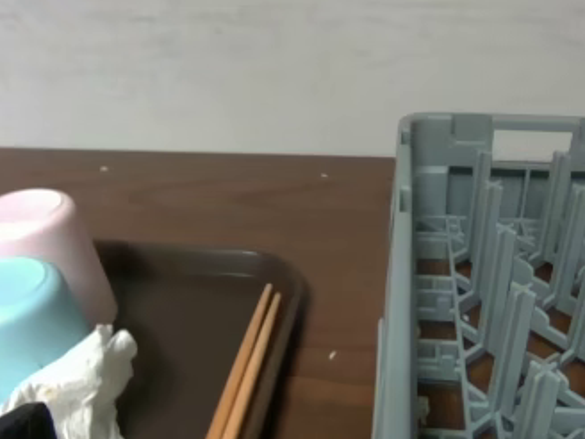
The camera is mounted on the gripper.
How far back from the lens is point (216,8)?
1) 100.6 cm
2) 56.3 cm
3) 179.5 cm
2)
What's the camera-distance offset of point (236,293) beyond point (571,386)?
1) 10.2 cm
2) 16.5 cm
1)
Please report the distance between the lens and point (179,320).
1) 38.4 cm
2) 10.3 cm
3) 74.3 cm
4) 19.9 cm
1)
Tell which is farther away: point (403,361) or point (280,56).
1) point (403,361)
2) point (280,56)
2)
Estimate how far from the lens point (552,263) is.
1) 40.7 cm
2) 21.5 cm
1)
